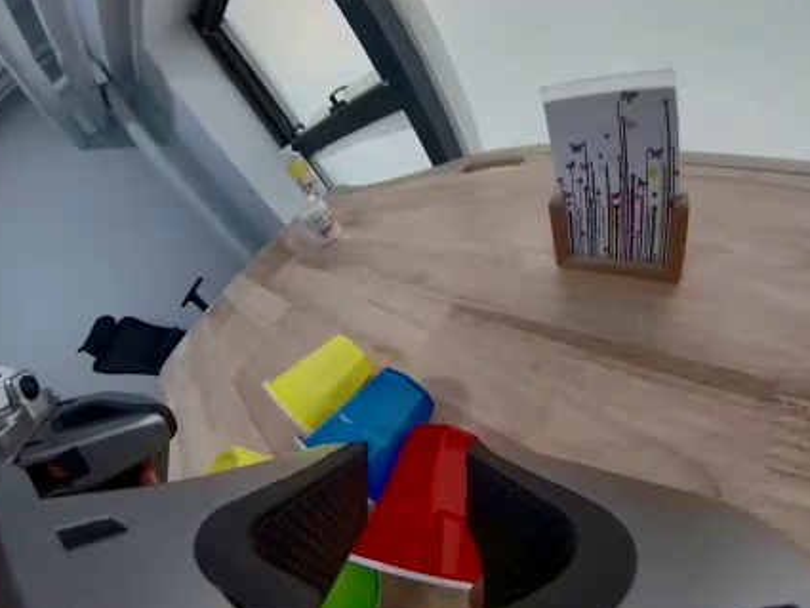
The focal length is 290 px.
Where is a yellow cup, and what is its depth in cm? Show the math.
Position in the image: (324, 378)
Edges: (284, 411), (357, 347)
Apparent span = sqrt((357 - 284)^2 + (411 - 347)^2) = 97 px
Actual span ≈ 7.8 cm
Distance from the camera = focal length * actual span / apparent span = 290 * 7.8 / 97 = 23.3 cm
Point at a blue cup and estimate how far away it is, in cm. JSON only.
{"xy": [384, 412], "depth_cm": 17.1}
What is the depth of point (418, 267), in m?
0.345
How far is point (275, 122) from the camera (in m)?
1.186
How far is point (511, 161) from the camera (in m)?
0.430
